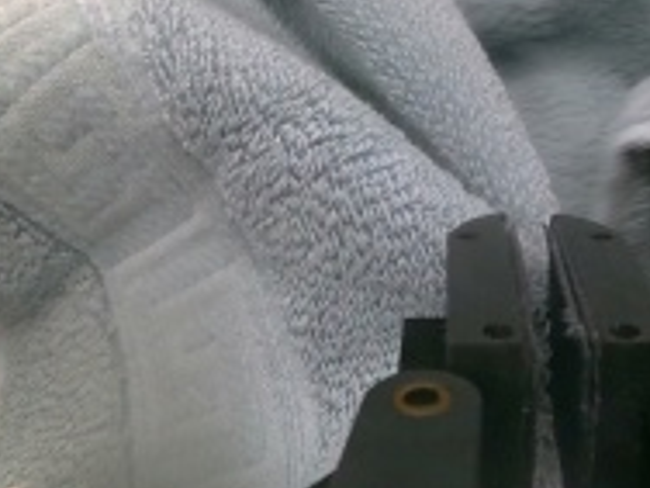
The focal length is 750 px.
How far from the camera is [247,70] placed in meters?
0.156

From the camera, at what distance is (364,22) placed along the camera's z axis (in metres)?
0.160

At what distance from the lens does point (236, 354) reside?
0.153 meters

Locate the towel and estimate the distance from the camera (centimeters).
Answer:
(302,212), 14.8 centimeters

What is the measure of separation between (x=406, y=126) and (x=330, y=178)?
2.1 centimetres

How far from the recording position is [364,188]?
0.142 meters

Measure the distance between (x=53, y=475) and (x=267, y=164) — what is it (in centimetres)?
7.6

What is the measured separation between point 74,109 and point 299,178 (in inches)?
1.87

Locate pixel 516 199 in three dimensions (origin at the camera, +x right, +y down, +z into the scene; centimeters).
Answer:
(3.7, -0.9, 14.1)

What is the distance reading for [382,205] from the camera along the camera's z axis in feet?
0.460

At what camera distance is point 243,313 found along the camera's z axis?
6.10 inches

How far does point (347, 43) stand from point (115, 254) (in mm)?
69

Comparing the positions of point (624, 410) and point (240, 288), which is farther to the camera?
point (240, 288)

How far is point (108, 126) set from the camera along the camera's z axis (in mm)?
161

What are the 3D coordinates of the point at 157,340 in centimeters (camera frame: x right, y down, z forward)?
(-3.4, 2.0, 16.6)

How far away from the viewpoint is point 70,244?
0.176 m

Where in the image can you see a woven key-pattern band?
(19,77)

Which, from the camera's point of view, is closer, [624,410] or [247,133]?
[624,410]
